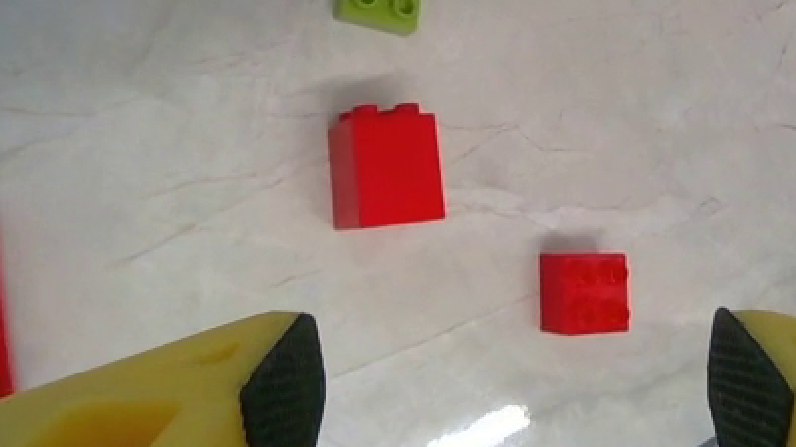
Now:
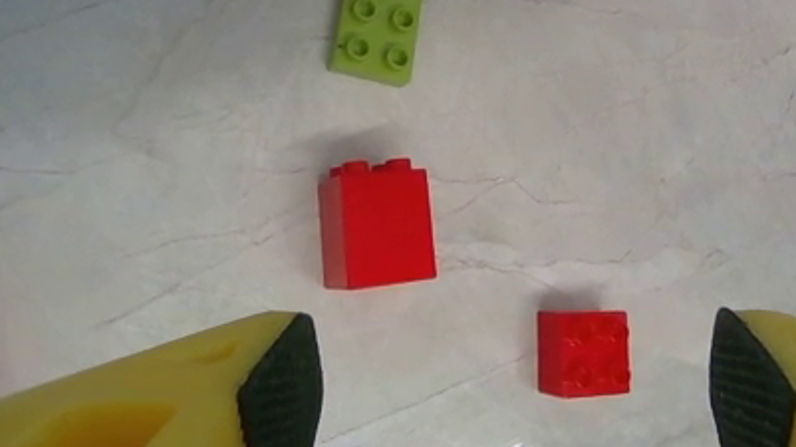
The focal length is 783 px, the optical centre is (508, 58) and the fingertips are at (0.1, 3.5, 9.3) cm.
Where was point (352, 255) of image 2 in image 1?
[361, 197]
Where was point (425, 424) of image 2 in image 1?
[433, 360]
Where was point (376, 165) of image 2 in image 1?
[384, 111]
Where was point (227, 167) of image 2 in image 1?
[239, 112]
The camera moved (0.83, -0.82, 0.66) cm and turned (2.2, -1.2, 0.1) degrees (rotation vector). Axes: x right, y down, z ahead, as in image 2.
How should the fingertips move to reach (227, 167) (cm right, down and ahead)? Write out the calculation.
In image 1: (239, 112)
Lens distortion: small
With the camera's turn undone = (239, 112) rotated by (-2.2, 1.2, -0.1) degrees = (256, 142)
Shift in x = 256 - 227 = 29 px
Pixels from centre = 256 - 508 = -252 px
Depth = (focal length * move right - pixels from centre * move ahead) / shift = (783 * 0.83 - (-252) * 0.66) / 29 = (649.89 - (-166.32)) / 29 = 816.21 / 29 = 28.1 cm
Right of the camera = (x - centre x) * depth / focal length = (227 - 508) * 28.1 / 783 = -10.1 cm
Down from the camera = (y - centre y) * depth / focal length = (167 - 58) * 28.1 / 783 = 3.9 cm
Offset = (right, down, depth) - fingertips = (-10.1, 3.9, 28.1) - (0.1, 3.5, 9.3) = (-10.2, 0.4, 18.8) cm
Between the fingers? no
